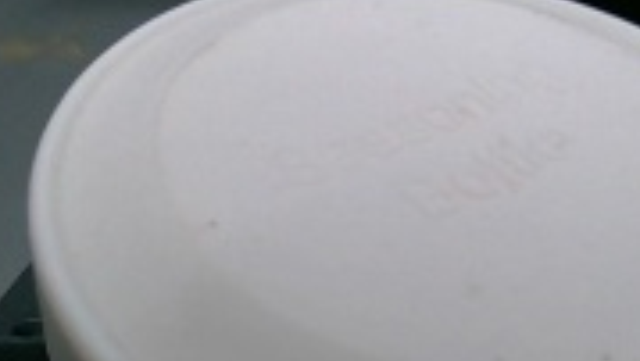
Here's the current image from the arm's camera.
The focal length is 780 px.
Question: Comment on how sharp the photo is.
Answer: The photo is blurry and low in detail, with soft edges throughout.

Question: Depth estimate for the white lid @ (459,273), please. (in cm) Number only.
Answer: 7.1

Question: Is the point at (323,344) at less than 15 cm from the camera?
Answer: yes

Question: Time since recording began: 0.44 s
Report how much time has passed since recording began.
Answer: 0.44 s

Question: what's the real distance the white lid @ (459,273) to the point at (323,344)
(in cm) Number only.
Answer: 1.5

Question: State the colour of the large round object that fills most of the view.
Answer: The large round object is white, looking slightly greyish in this light.

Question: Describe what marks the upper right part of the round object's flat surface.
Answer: Faint, raised-looking lettering in two lines is visible there, and it is hard to read.

